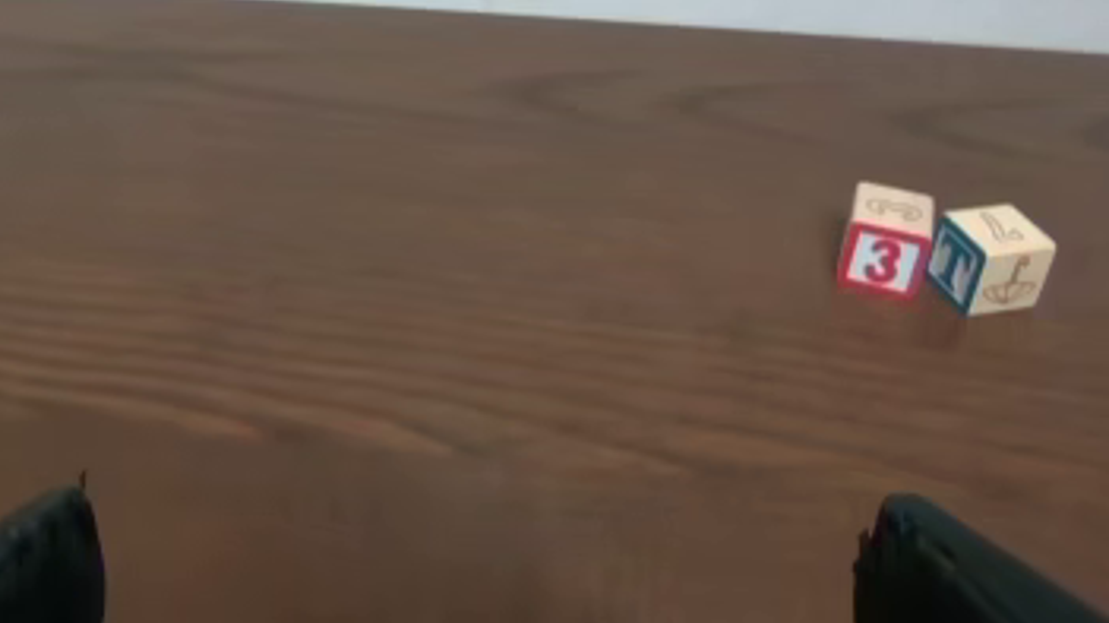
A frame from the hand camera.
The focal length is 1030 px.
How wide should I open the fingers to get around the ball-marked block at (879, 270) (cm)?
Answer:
Roughly 2.8 centimetres
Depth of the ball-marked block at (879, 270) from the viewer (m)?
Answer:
Roughly 0.402 metres
